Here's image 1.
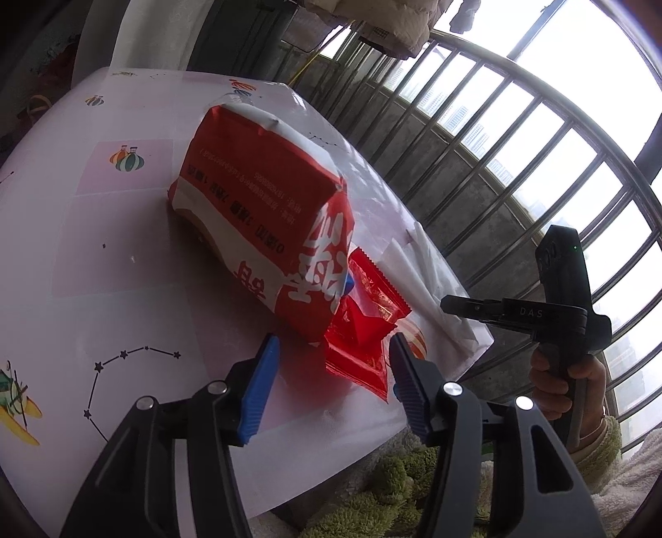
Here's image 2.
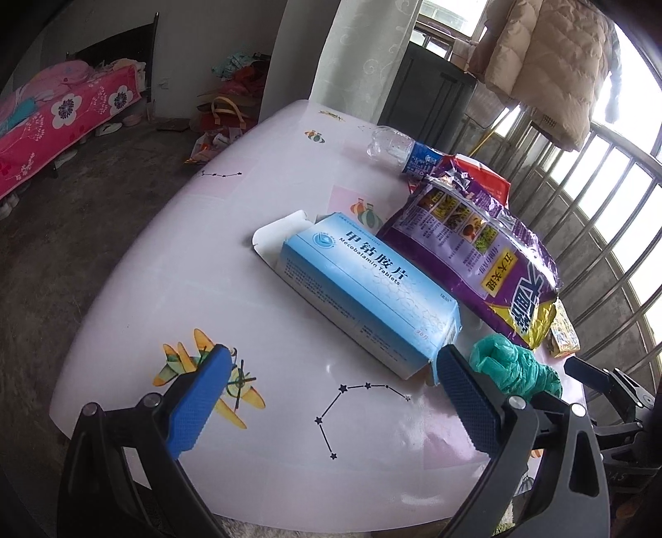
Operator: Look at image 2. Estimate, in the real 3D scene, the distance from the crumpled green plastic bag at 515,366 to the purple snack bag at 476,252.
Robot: 11.2 centimeters
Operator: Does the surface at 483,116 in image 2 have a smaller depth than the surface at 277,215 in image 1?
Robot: no
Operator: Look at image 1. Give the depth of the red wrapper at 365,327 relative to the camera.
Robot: 15.0 centimeters
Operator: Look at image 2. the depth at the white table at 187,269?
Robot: 17.1 centimeters
